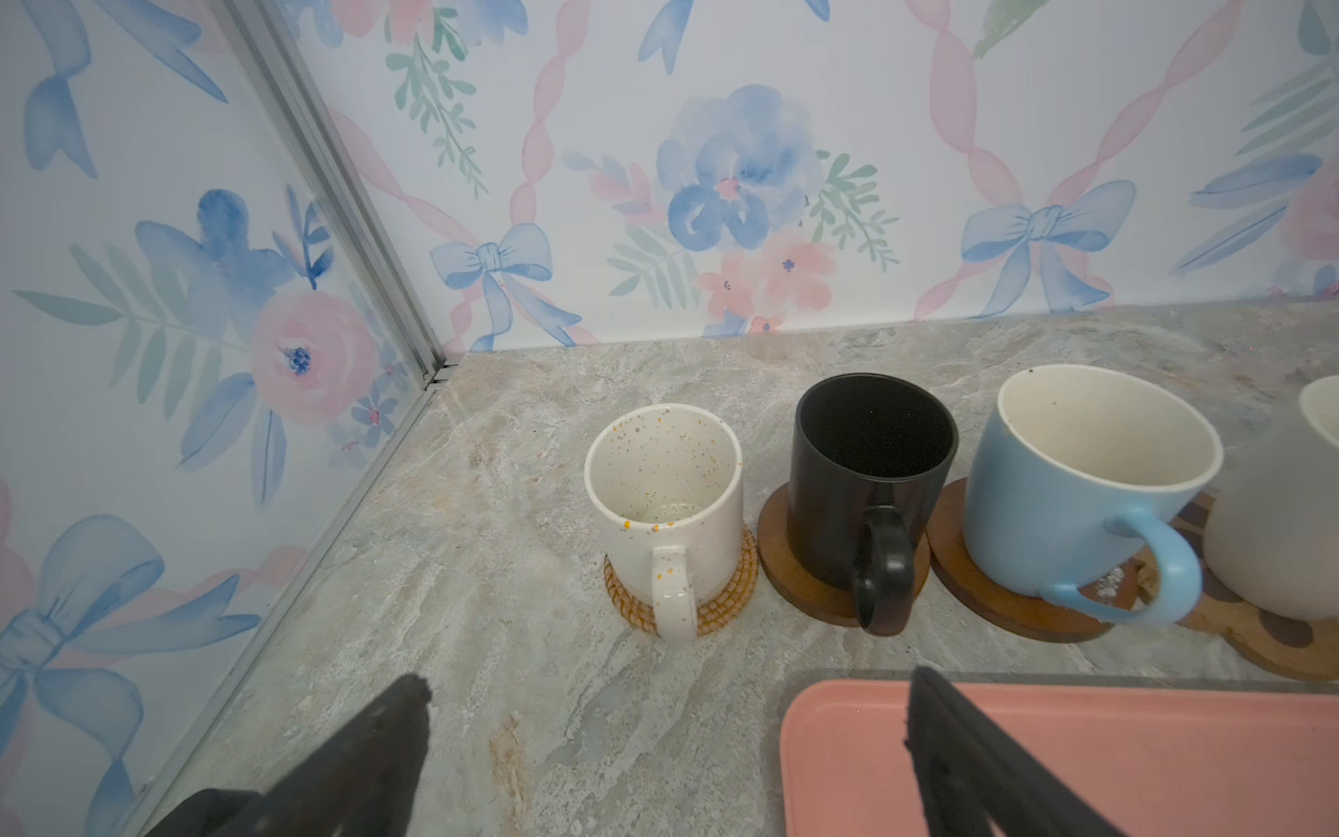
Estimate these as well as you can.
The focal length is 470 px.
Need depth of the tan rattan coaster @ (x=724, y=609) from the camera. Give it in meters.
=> 0.296 meters
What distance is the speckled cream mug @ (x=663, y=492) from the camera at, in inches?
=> 13.3 inches
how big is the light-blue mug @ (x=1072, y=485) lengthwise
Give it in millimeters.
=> 117 millimeters
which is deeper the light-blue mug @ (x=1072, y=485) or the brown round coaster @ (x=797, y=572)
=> the brown round coaster
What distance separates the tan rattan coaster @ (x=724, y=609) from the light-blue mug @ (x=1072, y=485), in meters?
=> 0.187 meters
